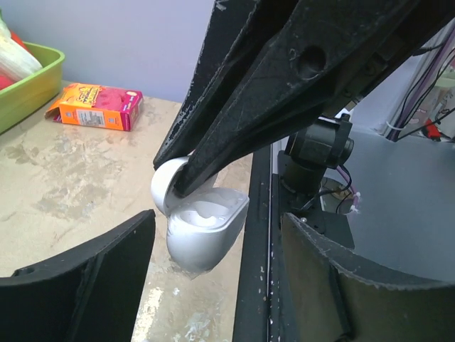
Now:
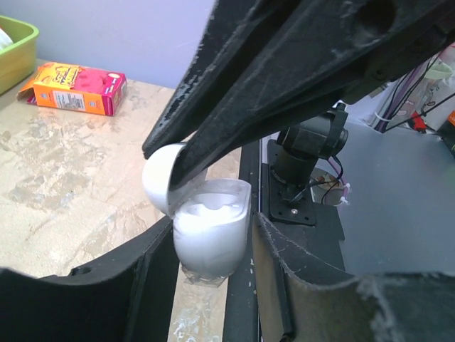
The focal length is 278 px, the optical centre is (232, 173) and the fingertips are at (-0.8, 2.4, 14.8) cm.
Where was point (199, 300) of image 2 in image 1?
[210, 305]
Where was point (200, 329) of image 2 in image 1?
[211, 333]
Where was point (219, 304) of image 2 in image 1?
[228, 310]
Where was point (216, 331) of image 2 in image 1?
[226, 335]
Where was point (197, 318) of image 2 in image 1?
[207, 322]
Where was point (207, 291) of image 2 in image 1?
[218, 297]
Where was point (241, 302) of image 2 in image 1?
[251, 308]
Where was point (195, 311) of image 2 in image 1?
[206, 316]
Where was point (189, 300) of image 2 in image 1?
[200, 304]
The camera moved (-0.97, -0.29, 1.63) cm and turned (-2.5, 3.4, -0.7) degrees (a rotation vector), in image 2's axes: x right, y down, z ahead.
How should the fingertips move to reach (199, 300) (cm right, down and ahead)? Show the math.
Match in image 1: (210, 305)
Lens distortion: small
With the camera's turn undone = (210, 305) rotated by (2.5, -3.4, 0.7) degrees = (192, 291)
Disparity in y = 291 − 300 = -9 px, too small to triangulate
Depth by eye ≈ 30.2 cm
Right of the camera = (x − centre x) × depth ÷ focal length = (199 − 232) × 30.2 ÷ 278 = -3.6 cm
Down from the camera = (y − centre y) × depth ÷ focal length = (300 − 173) × 30.2 ÷ 278 = 13.8 cm
Offset = (right, down, depth) − fingertips = (-3.6, 13.8, 30.2) − (-0.8, 2.4, 14.8) = (-2.8, 11.4, 15.4) cm
Between the fingers? no
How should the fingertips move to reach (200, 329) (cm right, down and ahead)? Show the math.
Match in image 1: (211, 333)
Lens distortion: small
With the camera's turn undone = (211, 333) rotated by (2.5, -3.4, 0.7) degrees = (193, 318)
Disparity in y = 318 − 329 = -11 px
Pixels from centre = 318 − 173 = 145 px
Depth = (focal length × move down − pixels from centre × move ahead) ÷ disparity = (278 × (-0.29) − 145 × 1.63) ÷ (-11) = (-80.62 − 236.35) ÷ (-11) = -316.97 ÷ (-11) = 28.8 cm
Right of the camera = (x − centre x) × depth ÷ focal length = (200 − 232) × 28.8 ÷ 278 = -3.3 cm
Down from the camera = (y − centre y) × depth ÷ focal length = (329 − 173) × 28.8 ÷ 278 = 16.2 cm
Offset = (right, down, depth) − fingertips = (-3.3, 16.2, 28.8) − (-0.8, 2.4, 14.8) = (-2.5, 13.8, 14.0) cm
Between the fingers? no
